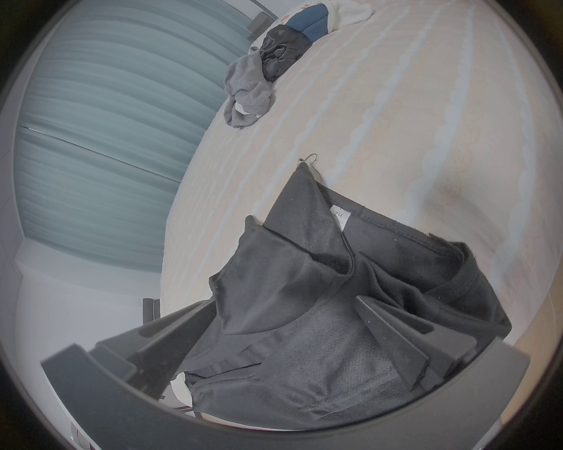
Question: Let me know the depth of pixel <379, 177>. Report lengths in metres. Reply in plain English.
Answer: Along the camera's viewing axis, pixel <379, 177> is 0.109 metres out.

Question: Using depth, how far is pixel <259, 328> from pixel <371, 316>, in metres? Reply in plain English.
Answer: The 3D distance between pixel <259, 328> and pixel <371, 316> comes to 0.121 metres.

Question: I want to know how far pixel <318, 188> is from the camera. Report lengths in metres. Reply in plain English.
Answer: Measured from the camera, pixel <318, 188> is 0.143 metres away.

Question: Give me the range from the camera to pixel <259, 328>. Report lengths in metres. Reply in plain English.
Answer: Pixel <259, 328> is at a depth of 0.144 metres.

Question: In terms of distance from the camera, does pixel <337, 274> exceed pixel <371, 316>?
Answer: yes

